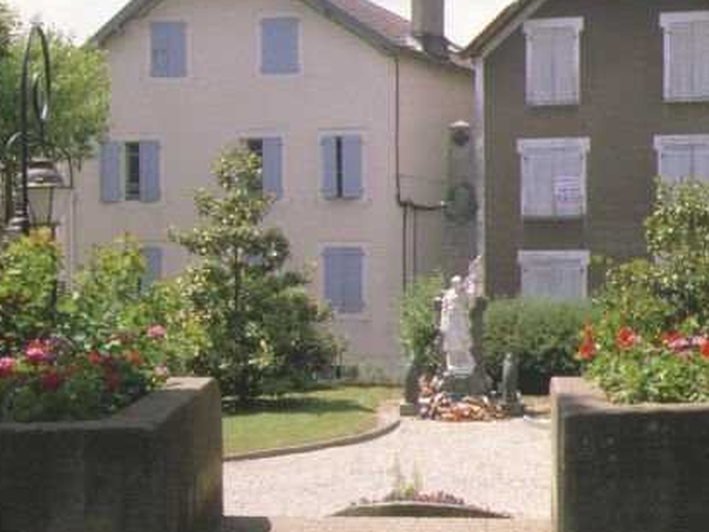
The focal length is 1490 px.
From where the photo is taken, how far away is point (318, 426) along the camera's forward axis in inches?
893

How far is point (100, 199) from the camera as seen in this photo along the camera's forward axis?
38549 millimetres

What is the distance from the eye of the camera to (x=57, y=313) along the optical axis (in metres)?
10.8

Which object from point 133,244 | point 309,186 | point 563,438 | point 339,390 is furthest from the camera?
point 309,186

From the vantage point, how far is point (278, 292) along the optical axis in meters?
27.6

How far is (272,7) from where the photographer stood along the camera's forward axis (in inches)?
1452

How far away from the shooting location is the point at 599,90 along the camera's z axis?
34.2 metres

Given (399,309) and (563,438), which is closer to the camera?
(563,438)

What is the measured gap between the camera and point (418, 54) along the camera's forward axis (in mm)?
36371

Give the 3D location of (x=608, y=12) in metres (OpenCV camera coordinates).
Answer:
(5.82, -5.81, 33.93)

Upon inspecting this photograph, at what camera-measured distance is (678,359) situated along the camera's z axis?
8.23m

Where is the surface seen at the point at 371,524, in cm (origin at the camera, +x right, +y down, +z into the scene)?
(11, 167, 969)

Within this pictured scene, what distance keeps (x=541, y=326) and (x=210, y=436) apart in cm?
1960

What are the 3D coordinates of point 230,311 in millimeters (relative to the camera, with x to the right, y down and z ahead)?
(-2229, 822, 27196)

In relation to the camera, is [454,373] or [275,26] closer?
[454,373]

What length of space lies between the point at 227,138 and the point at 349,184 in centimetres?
334

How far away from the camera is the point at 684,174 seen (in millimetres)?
33764

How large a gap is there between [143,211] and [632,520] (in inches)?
1246

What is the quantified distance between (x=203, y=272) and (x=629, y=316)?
11341 millimetres

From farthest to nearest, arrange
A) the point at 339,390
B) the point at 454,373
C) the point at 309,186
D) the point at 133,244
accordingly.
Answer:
the point at 309,186 → the point at 339,390 → the point at 454,373 → the point at 133,244

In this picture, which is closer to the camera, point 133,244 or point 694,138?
point 133,244

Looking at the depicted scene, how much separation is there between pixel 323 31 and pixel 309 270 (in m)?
9.26

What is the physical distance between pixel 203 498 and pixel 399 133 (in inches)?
1085
